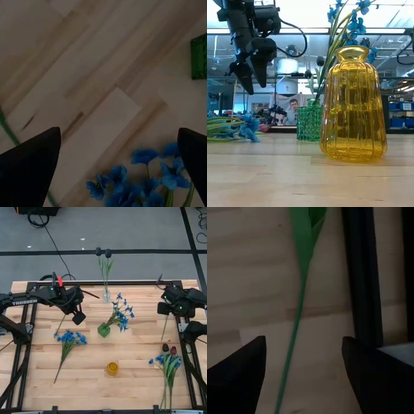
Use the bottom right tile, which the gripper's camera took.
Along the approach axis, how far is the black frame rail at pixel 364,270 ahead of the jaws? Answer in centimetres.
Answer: About 7.5cm.
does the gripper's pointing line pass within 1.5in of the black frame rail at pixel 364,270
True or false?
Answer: false
